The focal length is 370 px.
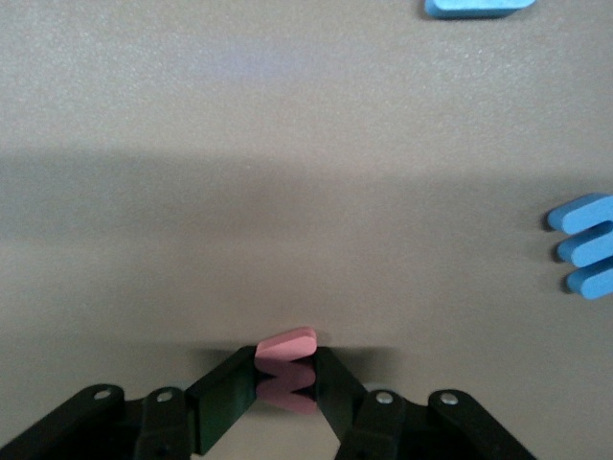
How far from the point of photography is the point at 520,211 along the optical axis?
5.29 inches

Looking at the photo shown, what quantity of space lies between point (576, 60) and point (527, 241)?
0.06 meters

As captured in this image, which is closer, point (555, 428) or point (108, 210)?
point (108, 210)

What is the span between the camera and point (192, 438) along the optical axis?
0.09 metres

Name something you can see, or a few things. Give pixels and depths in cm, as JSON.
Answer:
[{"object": "red lowercase letter", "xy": [284, 369], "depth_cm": 14.1}]

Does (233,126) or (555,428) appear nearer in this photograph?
(233,126)

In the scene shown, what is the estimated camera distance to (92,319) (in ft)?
0.47

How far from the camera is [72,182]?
0.13 metres

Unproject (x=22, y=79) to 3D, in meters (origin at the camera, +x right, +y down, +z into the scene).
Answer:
(-0.094, -0.051, 0.121)

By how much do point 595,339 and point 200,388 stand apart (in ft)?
0.50

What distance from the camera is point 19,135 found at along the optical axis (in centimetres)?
12.6

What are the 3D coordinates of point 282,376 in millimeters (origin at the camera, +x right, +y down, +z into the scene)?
(-10, 54, 142)

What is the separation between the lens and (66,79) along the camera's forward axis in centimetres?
12.1

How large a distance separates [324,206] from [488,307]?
0.08m

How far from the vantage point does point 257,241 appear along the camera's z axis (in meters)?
0.14

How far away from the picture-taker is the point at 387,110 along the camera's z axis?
125 millimetres

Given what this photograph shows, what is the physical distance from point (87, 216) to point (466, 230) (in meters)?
0.14
